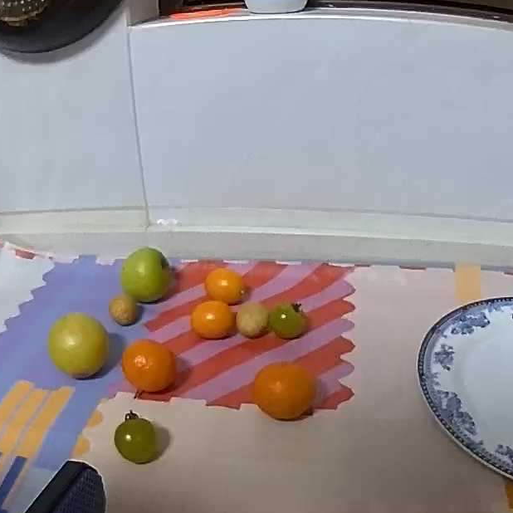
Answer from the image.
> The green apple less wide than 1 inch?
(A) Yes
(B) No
B
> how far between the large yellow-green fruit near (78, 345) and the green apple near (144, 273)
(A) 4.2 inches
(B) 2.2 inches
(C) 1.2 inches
A
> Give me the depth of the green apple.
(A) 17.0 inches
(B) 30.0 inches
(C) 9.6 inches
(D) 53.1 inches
A
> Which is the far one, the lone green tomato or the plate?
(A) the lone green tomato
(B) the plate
B
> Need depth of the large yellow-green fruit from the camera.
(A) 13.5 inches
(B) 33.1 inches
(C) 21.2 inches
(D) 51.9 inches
A
